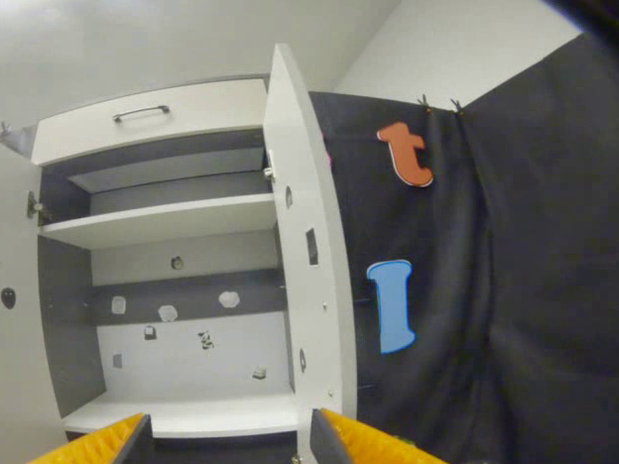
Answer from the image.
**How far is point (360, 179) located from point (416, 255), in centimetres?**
33.0 centimetres

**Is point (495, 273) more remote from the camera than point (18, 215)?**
Yes

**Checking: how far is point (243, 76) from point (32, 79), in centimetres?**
210.8 centimetres

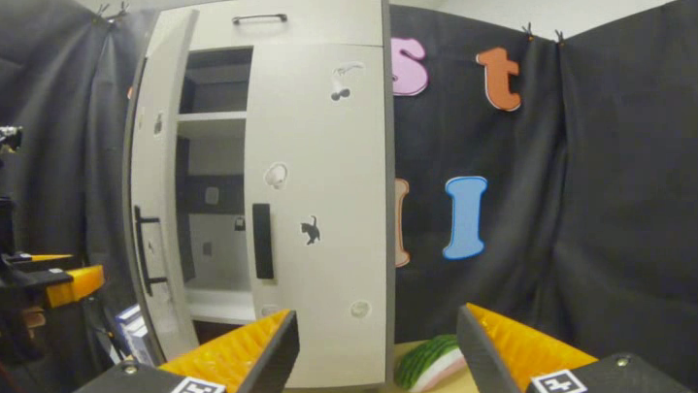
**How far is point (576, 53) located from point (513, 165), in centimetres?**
67.0 centimetres

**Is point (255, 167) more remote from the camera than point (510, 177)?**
No

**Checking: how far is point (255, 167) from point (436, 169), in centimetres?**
63.8 centimetres

